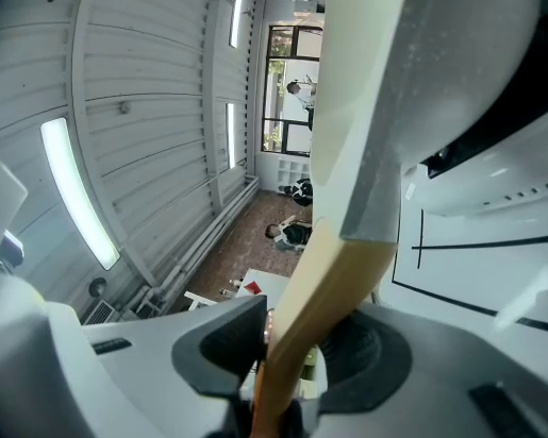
Estimate the camera's range to the point at (252, 223). Use metres.
Answer: approximately 3.50 meters
For this photo, is the point at (185, 165) or the point at (267, 255) closer to the camera?
Answer: the point at (185, 165)
Determine the distance from the point at (201, 253) to the point at (267, 255). Use metres.
Answer: approximately 1.12 meters
How far away does the point at (199, 250) sit from the point where this was shot (metres)?
Answer: approximately 2.51 meters
Between the point at (185, 165) and the point at (301, 91), what's the distance (metres)?
Answer: approximately 2.31 meters
The point at (252, 223) to the point at (199, 250), how far (metres)?
Answer: approximately 1.31 meters
Please tell me the depth of the point at (201, 253) as seen from the camera. Use metres.
Answer: approximately 2.52 meters
